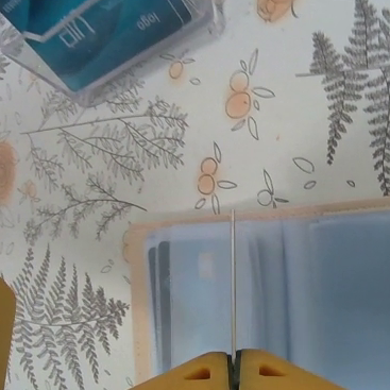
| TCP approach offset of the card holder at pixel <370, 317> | 4.3 centimetres |
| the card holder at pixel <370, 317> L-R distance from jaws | 4.6 centimetres right |
